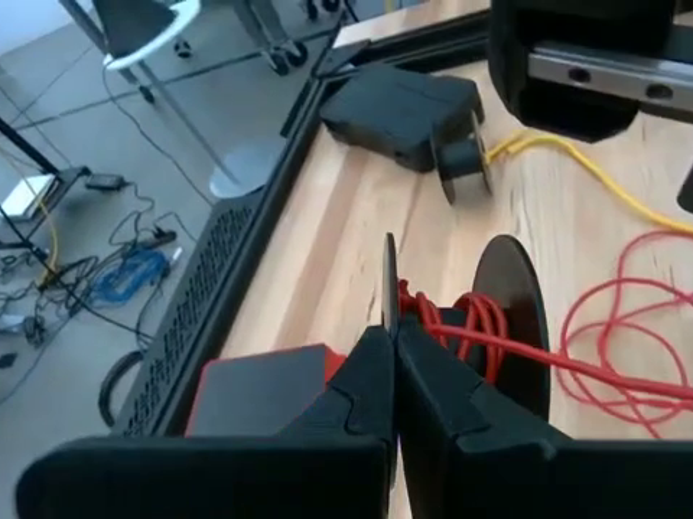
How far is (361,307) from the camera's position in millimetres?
363

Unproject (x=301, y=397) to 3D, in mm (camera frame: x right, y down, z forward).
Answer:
(-26, 80, 269)

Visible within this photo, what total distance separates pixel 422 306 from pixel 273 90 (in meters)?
2.452

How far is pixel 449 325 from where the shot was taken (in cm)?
12.4

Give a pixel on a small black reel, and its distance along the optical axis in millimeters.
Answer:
(465, 152), 359 millimeters

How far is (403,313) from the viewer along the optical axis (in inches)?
4.61

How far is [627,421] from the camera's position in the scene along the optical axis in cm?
24.2

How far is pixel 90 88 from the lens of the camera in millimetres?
3506

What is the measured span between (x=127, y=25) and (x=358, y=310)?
158.2 cm

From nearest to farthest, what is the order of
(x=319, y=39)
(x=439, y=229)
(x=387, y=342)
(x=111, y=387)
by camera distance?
(x=387, y=342) → (x=439, y=229) → (x=111, y=387) → (x=319, y=39)

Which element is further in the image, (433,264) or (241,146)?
(241,146)

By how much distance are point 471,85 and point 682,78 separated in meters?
0.322

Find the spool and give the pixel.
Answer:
(390, 281)

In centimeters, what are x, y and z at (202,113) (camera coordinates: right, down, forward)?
(-78.2, -79.8, 255.9)

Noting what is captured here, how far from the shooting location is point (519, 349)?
106 mm

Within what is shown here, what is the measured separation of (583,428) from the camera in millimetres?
248

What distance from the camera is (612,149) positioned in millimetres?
357

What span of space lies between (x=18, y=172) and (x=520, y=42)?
3253 mm

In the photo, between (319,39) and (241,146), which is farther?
(319,39)
